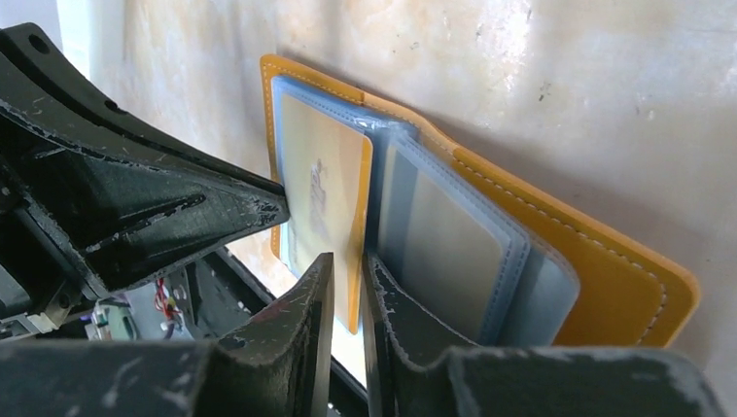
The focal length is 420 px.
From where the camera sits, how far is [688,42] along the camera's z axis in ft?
0.24

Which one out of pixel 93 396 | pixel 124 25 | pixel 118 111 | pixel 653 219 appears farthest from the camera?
pixel 124 25

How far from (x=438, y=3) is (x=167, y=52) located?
22.4 centimetres

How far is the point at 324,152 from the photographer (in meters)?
0.15

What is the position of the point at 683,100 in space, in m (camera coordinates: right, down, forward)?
(0.058, -0.020, 0.078)

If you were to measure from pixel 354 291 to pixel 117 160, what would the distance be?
98 mm

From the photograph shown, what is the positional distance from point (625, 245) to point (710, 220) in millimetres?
15

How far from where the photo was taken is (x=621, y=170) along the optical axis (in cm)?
8.9

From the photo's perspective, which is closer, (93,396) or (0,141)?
(93,396)

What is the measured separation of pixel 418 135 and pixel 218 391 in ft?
0.33

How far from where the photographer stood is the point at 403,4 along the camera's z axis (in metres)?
0.12

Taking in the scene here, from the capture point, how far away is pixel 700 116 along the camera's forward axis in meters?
0.08

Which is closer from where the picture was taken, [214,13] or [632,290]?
[632,290]

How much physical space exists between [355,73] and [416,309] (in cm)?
8.4

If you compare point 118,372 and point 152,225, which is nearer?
point 118,372

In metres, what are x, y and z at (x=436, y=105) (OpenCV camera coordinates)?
(0.019, -0.029, 0.120)

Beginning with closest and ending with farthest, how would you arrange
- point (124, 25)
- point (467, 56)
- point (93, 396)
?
point (93, 396) < point (467, 56) < point (124, 25)

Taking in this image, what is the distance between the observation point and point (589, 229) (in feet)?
0.30

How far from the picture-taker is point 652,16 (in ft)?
0.25

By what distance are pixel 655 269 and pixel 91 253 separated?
18.1 centimetres

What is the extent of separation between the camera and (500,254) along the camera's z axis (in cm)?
10.0

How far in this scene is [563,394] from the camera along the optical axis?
0.03 metres

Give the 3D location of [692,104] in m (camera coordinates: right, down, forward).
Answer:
(0.059, -0.019, 0.077)
